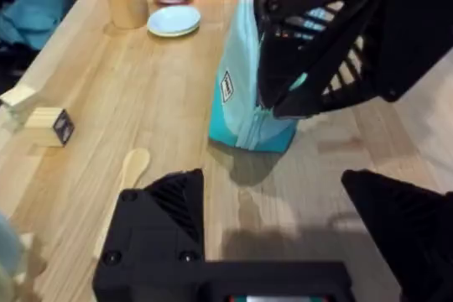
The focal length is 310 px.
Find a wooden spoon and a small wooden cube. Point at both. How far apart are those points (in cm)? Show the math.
Wooden spoon: at (137, 158), depth ≈ 29.4 cm
Small wooden cube: at (49, 127), depth ≈ 29.6 cm
Difference across the image ≈ 9.0 cm
Depth difference = 29.6 - 29.4 = 0.2 cm
Total distance = √(difference across the image² + depth difference²) = √(9.0² + 0.2²) = 9.0 cm
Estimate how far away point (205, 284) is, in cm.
9.3
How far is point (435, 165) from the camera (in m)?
0.273
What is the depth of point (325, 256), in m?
0.225
